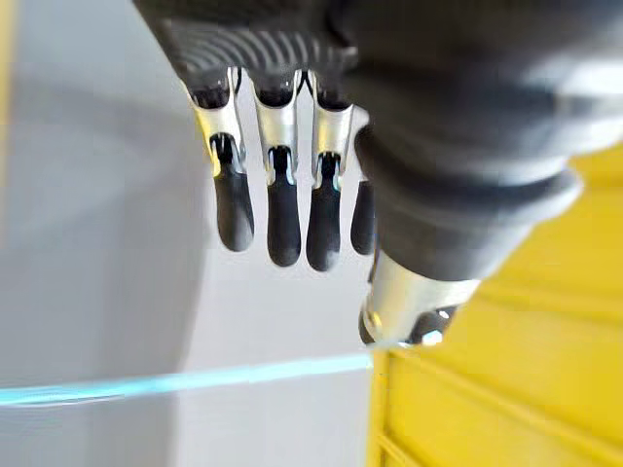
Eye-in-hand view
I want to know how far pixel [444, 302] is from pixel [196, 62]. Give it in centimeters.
8.4 cm.
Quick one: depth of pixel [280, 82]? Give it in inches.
4.1 in.
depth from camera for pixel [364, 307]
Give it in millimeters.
93 mm.
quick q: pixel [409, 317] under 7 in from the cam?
Yep.
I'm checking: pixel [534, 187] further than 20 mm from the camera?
Yep.
